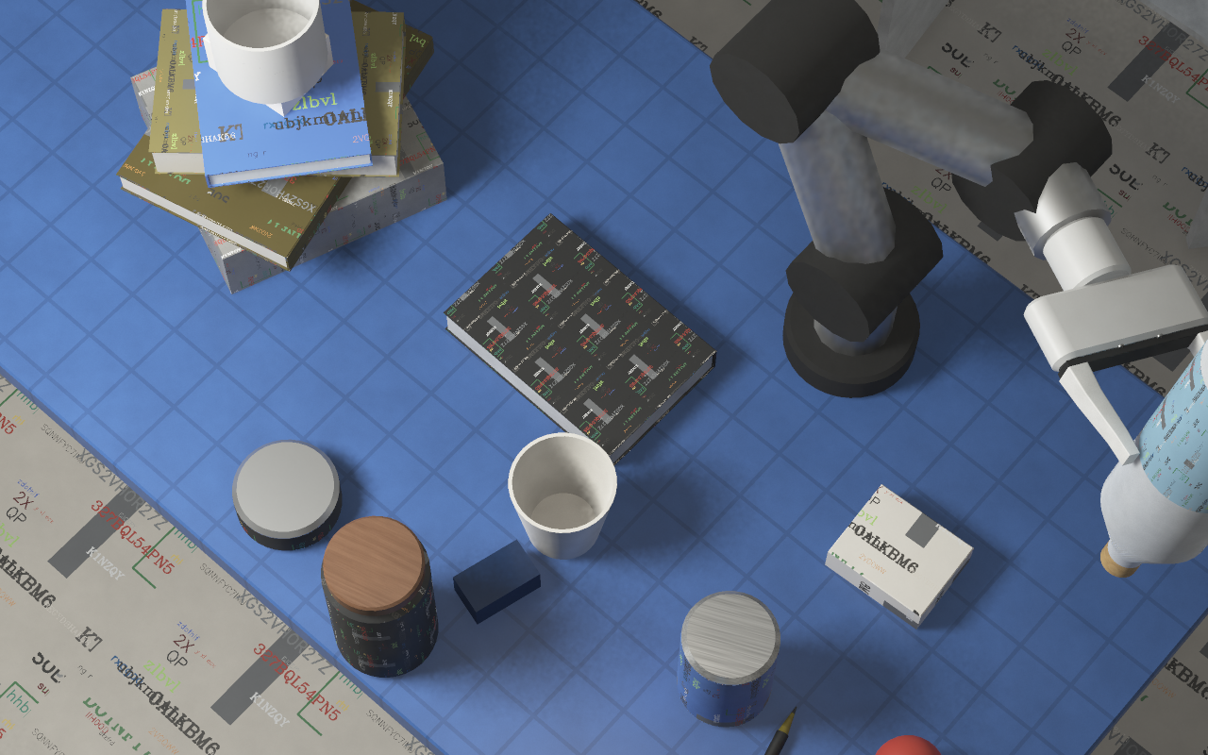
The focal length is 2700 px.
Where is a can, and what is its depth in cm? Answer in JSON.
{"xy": [287, 494], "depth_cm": 212.6}
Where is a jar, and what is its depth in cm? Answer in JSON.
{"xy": [379, 596], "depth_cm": 196.9}
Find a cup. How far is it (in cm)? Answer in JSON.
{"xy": [562, 493], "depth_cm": 216.2}
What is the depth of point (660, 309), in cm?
220.3
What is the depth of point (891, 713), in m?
2.09
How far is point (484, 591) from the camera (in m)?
2.10
